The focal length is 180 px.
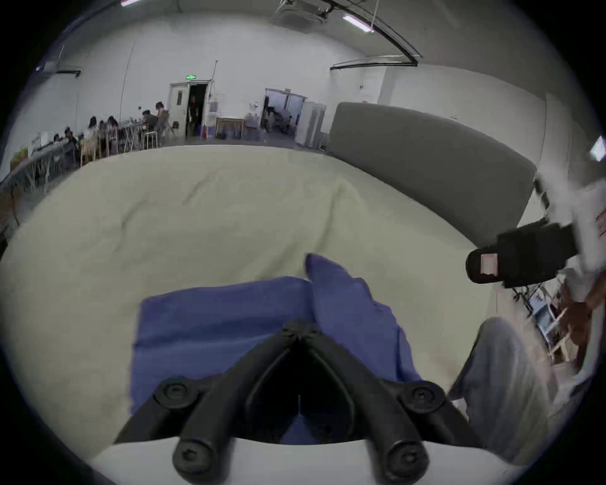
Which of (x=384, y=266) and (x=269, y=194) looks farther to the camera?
(x=269, y=194)

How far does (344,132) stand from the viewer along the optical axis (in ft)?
3.910

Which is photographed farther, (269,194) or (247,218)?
(269,194)

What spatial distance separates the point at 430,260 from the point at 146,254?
1.812ft

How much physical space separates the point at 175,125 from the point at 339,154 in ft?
20.947

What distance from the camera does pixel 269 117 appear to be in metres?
6.235

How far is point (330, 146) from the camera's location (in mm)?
1352

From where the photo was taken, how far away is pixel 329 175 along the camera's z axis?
76.5 cm

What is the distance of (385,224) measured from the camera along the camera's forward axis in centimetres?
45.2

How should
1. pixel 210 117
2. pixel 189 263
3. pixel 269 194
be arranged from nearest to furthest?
pixel 189 263, pixel 269 194, pixel 210 117

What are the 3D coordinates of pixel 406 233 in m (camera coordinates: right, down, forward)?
(0.285, -0.026, 0.443)

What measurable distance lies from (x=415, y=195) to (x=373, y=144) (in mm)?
447

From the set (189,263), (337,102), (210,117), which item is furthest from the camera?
(337,102)

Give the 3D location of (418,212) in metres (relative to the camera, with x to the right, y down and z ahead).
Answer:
(0.490, -0.128, 0.651)

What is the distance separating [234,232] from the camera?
273 millimetres

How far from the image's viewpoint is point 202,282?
184mm

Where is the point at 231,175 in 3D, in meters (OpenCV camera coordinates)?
(-0.212, -0.201, 0.483)

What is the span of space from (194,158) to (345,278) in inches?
28.79

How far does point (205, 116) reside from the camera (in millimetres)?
4612

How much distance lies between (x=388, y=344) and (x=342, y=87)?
922.9 cm

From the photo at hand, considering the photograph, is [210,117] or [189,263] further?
[210,117]

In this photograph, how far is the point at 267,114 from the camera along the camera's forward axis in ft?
20.011

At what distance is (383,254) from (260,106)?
741.3 cm
